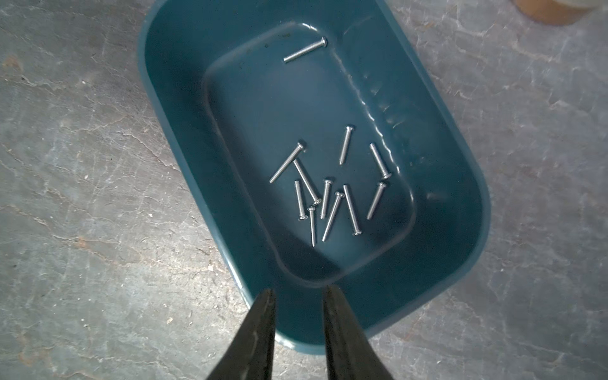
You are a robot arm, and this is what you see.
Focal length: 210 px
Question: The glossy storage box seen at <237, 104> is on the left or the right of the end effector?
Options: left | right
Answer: left

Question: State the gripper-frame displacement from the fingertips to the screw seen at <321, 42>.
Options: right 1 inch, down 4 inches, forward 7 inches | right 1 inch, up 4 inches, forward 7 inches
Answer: right 1 inch, up 4 inches, forward 7 inches

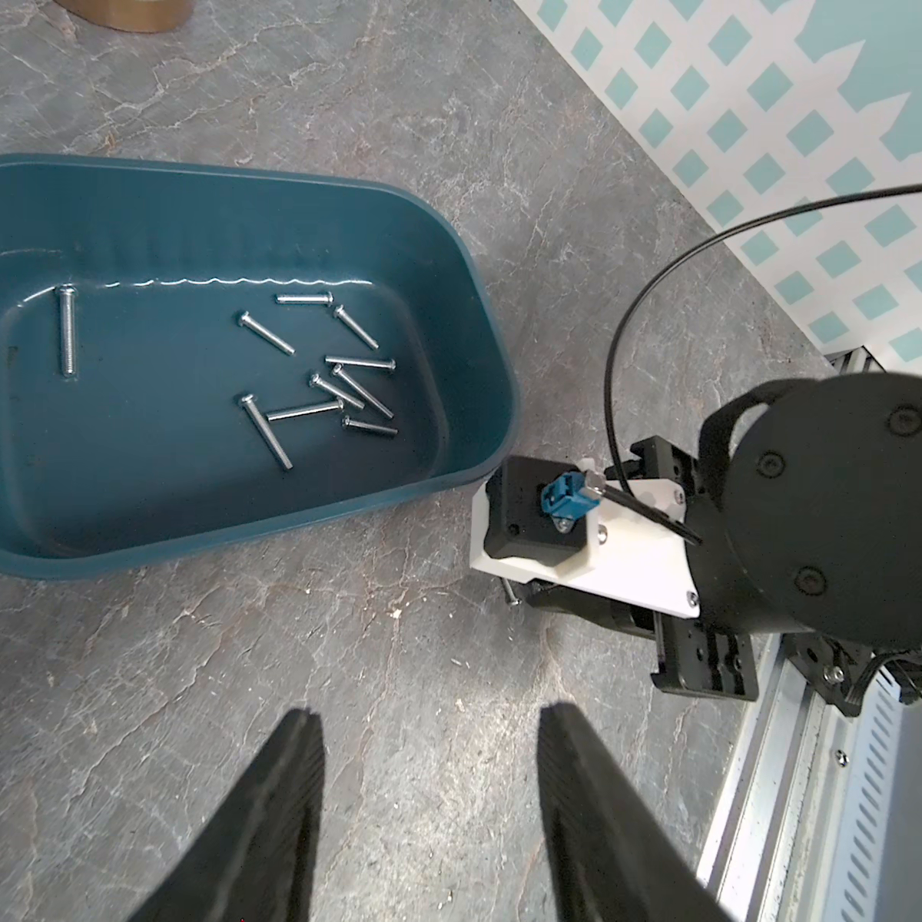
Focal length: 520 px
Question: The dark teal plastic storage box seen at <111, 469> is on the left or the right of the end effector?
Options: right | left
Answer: left

